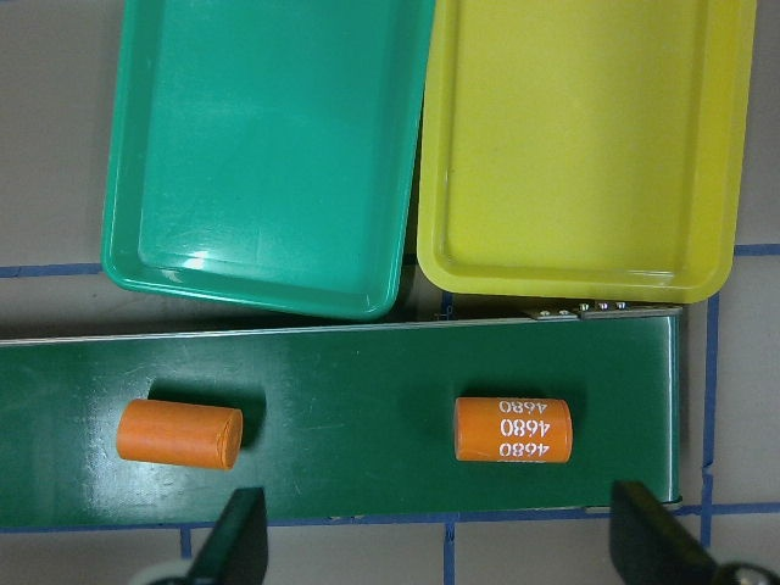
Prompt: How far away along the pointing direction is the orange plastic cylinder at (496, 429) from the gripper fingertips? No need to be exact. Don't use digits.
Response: Twenty-five centimetres.

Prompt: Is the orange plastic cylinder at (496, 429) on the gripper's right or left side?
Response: Right.

